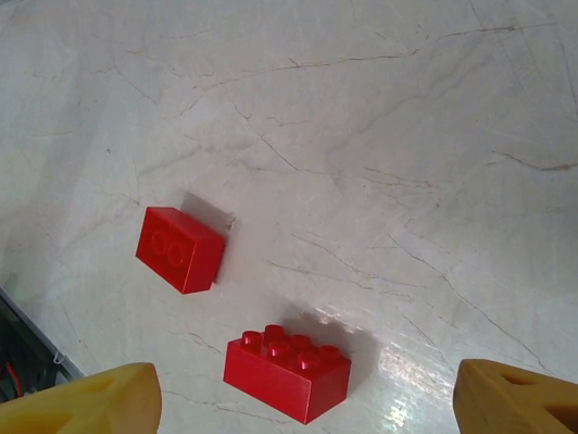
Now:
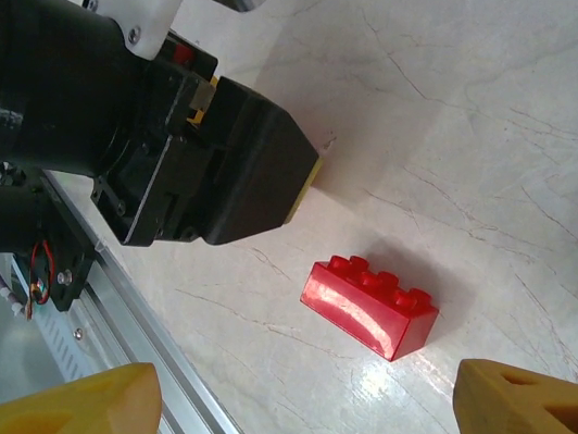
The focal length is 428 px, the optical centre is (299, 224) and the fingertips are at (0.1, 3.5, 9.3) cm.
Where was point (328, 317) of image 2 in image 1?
[250, 392]
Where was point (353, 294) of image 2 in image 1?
[266, 367]
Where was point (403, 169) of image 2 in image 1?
[294, 236]
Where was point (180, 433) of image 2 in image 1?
out of view
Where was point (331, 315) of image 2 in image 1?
[252, 391]
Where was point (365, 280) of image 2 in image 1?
[273, 351]
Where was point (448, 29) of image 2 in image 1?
[301, 107]
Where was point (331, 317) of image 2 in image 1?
[252, 392]
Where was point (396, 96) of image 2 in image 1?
[274, 172]
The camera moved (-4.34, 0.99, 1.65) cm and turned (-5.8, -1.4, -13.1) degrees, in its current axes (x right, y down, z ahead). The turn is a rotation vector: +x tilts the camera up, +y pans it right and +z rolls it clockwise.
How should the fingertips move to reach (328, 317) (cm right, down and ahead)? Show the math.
In image 1: (250, 392)
Lens distortion: small
With the camera's turn undone = (250, 392) rotated by (5.8, 1.4, 13.1) degrees = (231, 330)
Parallax in x = 231 - 328 = -97 px
Pixels from centre = 231 - 299 = -68 px
Depth = (focal length · move right - pixels from centre · move ahead) / parallax = (428 · (-4.34) - (-68) · 1.65) / (-97) = (-1857.52 - (-112.2)) / (-97) = -1745.32 / (-97) = 18.0 cm
Right of the camera = (x - centre x) · depth / focal length = (328 - 299) · 18.0 / 428 = 1.2 cm
Down from the camera = (y - centre y) · depth / focal length = (317 - 224) · 18.0 / 428 = 3.9 cm
Offset = (right, down, depth) - fingertips = (1.2, 3.9, 18.0) - (0.1, 3.5, 9.3) = (1.1, 0.4, 8.7) cm
Between the fingers? no
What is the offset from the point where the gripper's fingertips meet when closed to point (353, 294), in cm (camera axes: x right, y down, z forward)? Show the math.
In image 1: (266, 367)
Lens distortion: small
With the camera's turn undone = (266, 367) rotated by (5.8, 1.4, 13.1) degrees = (251, 311)
Parallax in x = 251 - 353 = -102 px
Pixels from centre = 251 - 299 = -48 px
Depth = (focal length · move right - pixels from centre · move ahead) / parallax = (428 · (-4.34) - (-48) · 1.65) / (-102) = (-1857.52 - (-79.2)) / (-102) = -1778.32 / (-102) = 17.4 cm
Right of the camera = (x - centre x) · depth / focal length = (353 - 299) · 17.4 / 428 = 2.2 cm
Down from the camera = (y - centre y) · depth / focal length = (294 - 224) · 17.4 / 428 = 2.8 cm
Offset = (right, down, depth) - fingertips = (2.2, 2.8, 17.4) - (0.1, 3.5, 9.3) = (2.1, -0.7, 8.1) cm
Between the fingers? no
